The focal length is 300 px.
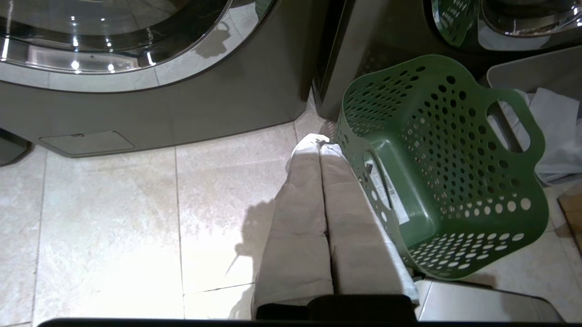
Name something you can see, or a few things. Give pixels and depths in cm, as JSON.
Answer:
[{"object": "floor tiles", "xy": [113, 217], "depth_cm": 71.9}]

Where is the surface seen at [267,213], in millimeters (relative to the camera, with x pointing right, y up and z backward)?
(-54, -113, -749)

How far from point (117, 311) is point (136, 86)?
50.8 cm

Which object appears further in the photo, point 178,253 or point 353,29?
point 178,253

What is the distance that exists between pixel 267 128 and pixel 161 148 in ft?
0.926

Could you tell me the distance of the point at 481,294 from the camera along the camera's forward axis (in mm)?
471

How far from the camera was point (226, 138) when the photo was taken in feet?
2.629

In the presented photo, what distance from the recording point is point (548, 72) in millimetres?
661

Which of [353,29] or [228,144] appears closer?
[353,29]

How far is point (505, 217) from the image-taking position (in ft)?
1.762

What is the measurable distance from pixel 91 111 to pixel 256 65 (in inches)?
12.45

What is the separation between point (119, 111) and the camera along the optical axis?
1.835 feet

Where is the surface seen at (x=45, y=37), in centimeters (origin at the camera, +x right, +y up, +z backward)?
(-34.8, 18.8, -42.0)

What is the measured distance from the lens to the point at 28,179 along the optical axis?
0.739 meters

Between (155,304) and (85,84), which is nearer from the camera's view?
(85,84)

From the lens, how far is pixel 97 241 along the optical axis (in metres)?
0.702

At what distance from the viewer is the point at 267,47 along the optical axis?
49.3 cm

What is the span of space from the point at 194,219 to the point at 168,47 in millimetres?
417
